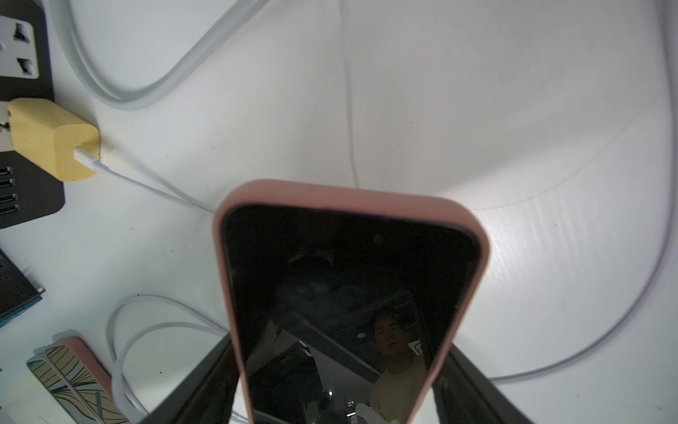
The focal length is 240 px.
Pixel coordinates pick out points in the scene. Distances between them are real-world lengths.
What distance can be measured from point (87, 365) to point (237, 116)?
1.231ft

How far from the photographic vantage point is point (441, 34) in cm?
11.3

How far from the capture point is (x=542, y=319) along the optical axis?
14.4 centimetres

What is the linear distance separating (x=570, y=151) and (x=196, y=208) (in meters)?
0.232

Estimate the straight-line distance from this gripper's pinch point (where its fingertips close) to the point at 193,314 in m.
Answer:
0.193

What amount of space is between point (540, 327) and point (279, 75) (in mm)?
212

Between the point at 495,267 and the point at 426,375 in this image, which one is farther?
the point at 495,267

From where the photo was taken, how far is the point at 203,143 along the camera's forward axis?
165 mm

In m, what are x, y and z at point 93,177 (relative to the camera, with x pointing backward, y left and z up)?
(-0.204, 0.207, 0.026)

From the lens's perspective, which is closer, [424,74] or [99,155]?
[424,74]

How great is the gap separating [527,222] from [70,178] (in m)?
0.313

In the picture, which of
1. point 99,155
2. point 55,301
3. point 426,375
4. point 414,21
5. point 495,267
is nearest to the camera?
point 426,375

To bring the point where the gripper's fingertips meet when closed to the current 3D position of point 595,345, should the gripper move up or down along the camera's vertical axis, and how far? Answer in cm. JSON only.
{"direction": "down", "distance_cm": 2.5}

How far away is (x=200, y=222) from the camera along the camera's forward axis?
0.189m

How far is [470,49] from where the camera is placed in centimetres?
11.2

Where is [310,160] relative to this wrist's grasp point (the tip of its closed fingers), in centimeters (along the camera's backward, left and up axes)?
(-5.4, 1.5, 7.9)

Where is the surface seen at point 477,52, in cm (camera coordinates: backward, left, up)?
(-11.1, -6.7, 6.9)

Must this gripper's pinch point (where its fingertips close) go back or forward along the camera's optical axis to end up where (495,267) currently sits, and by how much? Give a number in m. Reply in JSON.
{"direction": "forward", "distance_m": 0.046}

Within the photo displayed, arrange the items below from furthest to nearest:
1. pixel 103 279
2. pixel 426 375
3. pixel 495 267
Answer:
pixel 103 279, pixel 495 267, pixel 426 375

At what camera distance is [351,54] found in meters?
0.125

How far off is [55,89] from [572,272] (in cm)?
37.1

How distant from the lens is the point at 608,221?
119 mm

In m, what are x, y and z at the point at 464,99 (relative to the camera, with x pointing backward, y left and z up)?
(-0.119, -0.065, 0.051)

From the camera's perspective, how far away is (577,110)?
0.357 ft

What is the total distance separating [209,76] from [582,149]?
20.6 centimetres

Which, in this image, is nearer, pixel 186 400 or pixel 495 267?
pixel 186 400

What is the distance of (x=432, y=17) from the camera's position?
0.112 metres
